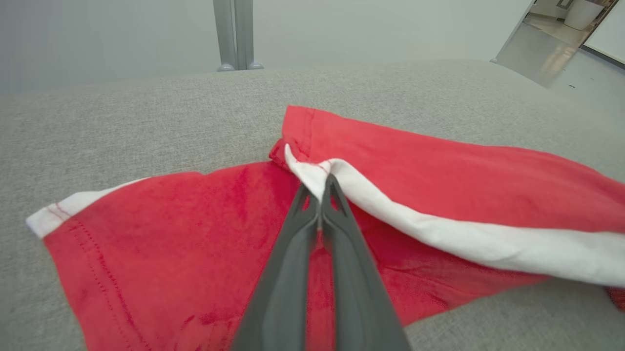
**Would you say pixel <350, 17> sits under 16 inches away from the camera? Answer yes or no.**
No

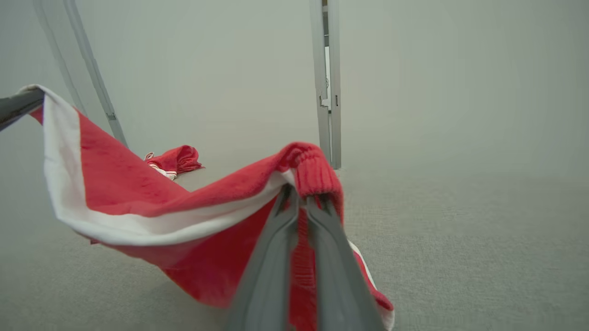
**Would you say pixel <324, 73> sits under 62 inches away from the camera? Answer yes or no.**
Yes

